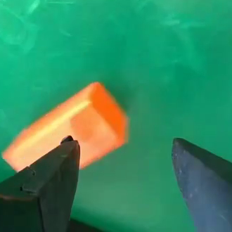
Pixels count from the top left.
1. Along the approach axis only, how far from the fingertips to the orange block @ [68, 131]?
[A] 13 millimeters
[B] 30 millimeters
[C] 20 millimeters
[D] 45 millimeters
[B]
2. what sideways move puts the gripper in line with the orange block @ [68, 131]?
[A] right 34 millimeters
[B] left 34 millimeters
[B]
